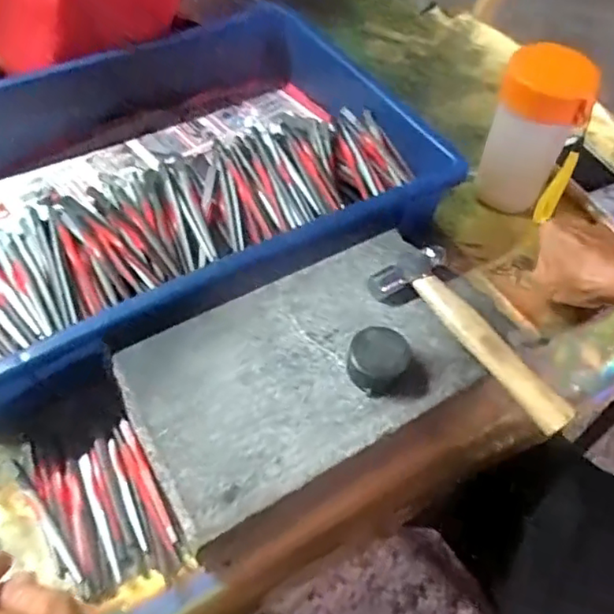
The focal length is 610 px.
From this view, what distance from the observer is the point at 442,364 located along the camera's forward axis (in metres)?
0.40

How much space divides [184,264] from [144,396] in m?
0.11

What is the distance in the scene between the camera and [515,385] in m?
0.38

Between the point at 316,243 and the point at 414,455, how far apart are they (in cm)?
16.9

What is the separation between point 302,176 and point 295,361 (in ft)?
0.57

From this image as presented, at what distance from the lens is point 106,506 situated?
372 millimetres

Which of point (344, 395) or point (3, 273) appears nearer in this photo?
point (344, 395)

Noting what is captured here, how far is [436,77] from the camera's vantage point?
67.9 centimetres

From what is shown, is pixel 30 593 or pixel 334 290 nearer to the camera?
pixel 30 593

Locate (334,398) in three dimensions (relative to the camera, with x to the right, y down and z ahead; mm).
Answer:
(17, 56, 374)

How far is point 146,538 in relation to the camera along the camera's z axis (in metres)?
0.37

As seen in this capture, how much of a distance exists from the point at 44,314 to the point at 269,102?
33.3cm

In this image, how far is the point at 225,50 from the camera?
2.021 ft

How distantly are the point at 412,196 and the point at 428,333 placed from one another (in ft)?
0.41

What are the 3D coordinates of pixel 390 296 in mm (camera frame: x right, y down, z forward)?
(58, -7, 424)

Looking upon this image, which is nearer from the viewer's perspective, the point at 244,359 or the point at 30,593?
the point at 30,593

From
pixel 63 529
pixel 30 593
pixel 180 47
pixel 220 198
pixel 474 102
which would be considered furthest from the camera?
pixel 474 102

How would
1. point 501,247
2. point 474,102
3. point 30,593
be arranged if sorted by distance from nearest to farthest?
point 30,593
point 501,247
point 474,102

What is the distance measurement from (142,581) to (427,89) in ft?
1.81

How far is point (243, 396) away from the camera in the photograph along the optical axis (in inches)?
14.64

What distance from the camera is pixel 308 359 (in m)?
0.39

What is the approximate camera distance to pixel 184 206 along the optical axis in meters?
0.46

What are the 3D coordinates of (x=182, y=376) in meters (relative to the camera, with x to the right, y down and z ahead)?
(-0.076, 0.042, 0.375)
